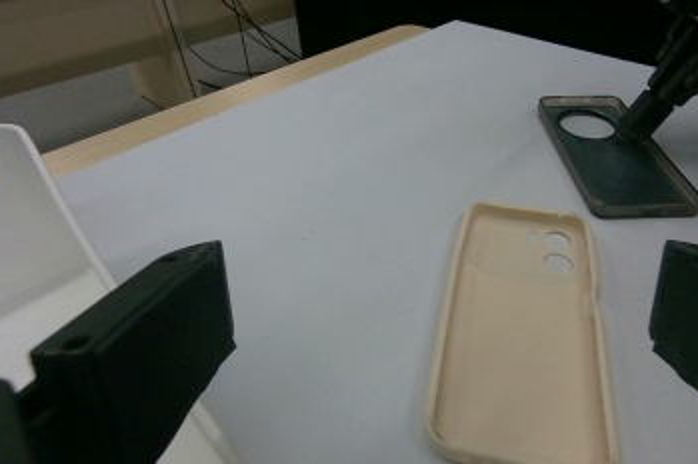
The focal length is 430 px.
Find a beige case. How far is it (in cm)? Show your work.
Location: (527, 333)
Edge pixels: (439, 334), (603, 334)
Apparent size = 603 - 439 = 164 px
True size ≈ 8.8 cm
Depth = focal length × true size / apparent size = 430 × 8.8 / 164 = 23.1 cm
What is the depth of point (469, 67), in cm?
50.7
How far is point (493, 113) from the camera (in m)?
0.427
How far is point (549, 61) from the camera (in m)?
0.515
